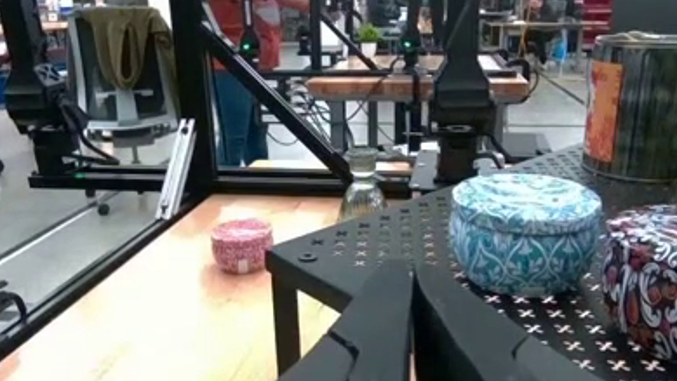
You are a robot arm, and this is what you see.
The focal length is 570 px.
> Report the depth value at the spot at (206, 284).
0.55 meters
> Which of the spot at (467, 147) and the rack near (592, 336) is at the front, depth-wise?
the rack near (592, 336)
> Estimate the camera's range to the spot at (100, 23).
2.31 meters
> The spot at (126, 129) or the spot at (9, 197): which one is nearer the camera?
the spot at (126, 129)
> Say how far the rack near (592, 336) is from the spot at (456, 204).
0.07 meters
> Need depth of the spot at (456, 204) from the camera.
0.23 meters
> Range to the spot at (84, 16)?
2.30 meters
